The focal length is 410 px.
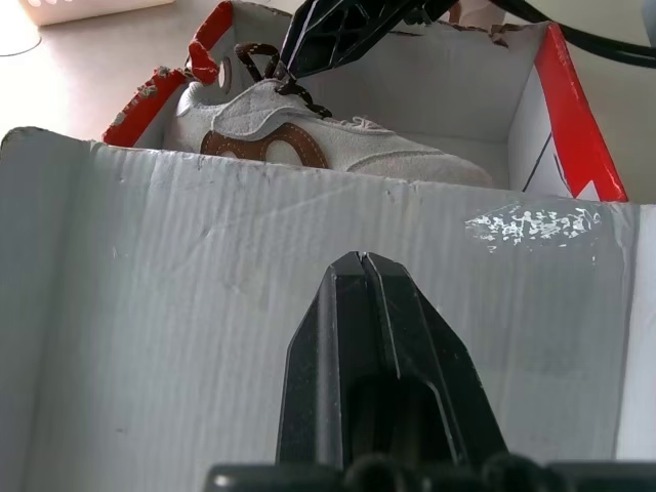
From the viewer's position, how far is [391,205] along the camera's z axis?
0.389 feet

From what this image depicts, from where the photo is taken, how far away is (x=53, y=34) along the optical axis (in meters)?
0.32

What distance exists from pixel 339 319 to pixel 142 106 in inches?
4.98

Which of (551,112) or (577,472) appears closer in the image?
(577,472)

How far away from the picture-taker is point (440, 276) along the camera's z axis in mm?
116

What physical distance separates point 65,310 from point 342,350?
3.77 inches

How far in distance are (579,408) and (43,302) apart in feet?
0.51

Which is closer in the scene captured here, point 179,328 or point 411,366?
point 411,366

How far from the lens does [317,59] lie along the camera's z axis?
0.19m

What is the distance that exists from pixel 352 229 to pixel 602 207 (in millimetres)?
73

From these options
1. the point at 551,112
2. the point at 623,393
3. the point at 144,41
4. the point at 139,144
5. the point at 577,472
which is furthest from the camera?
the point at 144,41

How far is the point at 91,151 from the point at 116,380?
69 mm

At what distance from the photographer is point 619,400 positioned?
11.0 centimetres

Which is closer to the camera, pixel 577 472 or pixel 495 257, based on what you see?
pixel 577 472

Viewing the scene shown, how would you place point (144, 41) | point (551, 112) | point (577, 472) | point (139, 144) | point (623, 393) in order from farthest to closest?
1. point (144, 41)
2. point (551, 112)
3. point (139, 144)
4. point (623, 393)
5. point (577, 472)

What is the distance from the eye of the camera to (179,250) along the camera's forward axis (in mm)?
117

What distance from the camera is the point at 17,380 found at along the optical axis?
109 mm

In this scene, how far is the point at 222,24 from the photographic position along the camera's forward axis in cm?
19.4

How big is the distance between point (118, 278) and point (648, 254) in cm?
15.1

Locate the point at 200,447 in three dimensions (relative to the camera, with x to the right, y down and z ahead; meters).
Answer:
(-0.035, 0.055, 0.110)

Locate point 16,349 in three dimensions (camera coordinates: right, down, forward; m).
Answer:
(-0.085, 0.028, 0.109)

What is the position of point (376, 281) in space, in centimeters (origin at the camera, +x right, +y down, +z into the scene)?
(0.9, 0.6, 7.7)

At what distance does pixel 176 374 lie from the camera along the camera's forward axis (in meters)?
0.11
